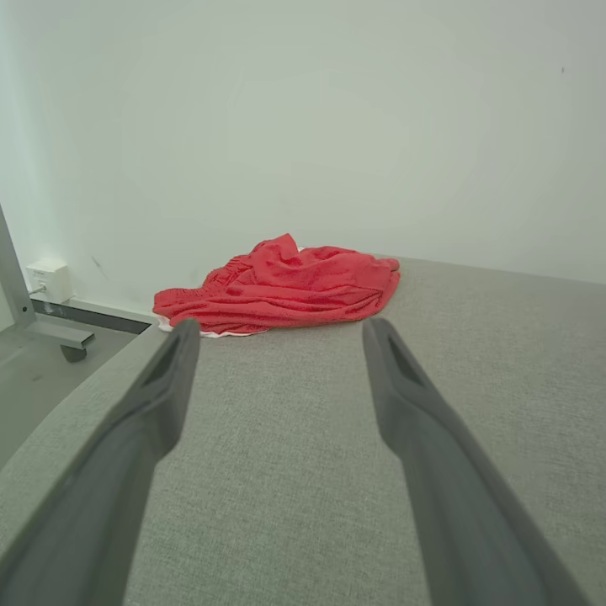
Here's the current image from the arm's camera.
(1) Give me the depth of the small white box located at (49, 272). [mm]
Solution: ~956 millimetres.
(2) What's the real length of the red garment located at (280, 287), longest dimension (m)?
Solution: ~0.25 metres.
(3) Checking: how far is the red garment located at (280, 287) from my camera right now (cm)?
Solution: ~39 centimetres.
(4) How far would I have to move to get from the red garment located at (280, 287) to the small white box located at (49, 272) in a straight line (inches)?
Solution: ~31 inches.
